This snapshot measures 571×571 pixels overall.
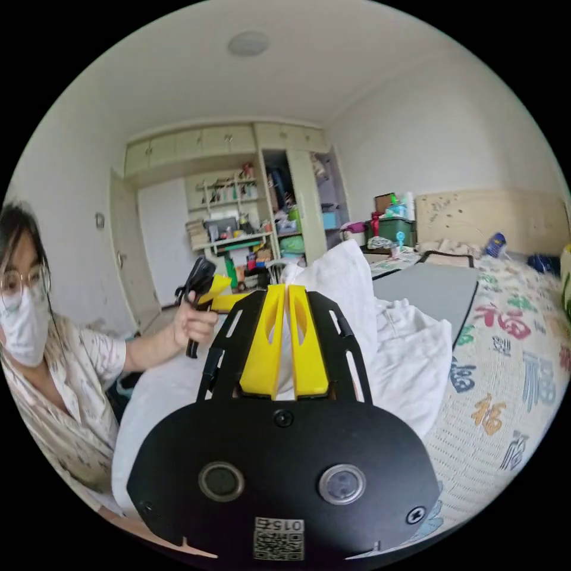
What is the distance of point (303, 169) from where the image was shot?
17.977 ft

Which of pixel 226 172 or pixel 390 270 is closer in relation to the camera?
pixel 390 270

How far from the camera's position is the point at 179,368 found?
0.783m

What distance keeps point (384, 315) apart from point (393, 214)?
13.865 feet

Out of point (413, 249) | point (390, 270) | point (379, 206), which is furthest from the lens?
point (379, 206)

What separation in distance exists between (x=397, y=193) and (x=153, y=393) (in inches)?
245.44

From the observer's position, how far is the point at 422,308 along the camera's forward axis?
0.971 metres

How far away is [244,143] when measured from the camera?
4673mm

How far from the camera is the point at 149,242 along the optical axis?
17.076 ft

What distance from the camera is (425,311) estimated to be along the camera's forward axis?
3.067 ft

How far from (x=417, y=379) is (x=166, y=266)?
746.2 cm

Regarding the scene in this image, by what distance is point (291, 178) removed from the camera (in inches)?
214.96

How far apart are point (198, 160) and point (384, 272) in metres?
6.792

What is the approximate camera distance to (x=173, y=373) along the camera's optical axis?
2.418 ft

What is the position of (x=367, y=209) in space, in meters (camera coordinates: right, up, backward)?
(2.886, 2.786, -5.050)

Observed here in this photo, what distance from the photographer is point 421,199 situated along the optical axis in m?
3.260

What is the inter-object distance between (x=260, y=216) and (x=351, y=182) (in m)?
3.808

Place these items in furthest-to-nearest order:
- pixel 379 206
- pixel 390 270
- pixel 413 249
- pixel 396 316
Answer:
pixel 379 206
pixel 413 249
pixel 390 270
pixel 396 316

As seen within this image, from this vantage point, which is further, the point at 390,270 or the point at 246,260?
the point at 246,260

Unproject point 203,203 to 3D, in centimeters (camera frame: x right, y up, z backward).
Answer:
(-329.4, 345.4, -572.3)

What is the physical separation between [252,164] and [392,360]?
757.8cm

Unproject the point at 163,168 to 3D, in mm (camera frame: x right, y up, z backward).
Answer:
(-4481, 4428, -4186)
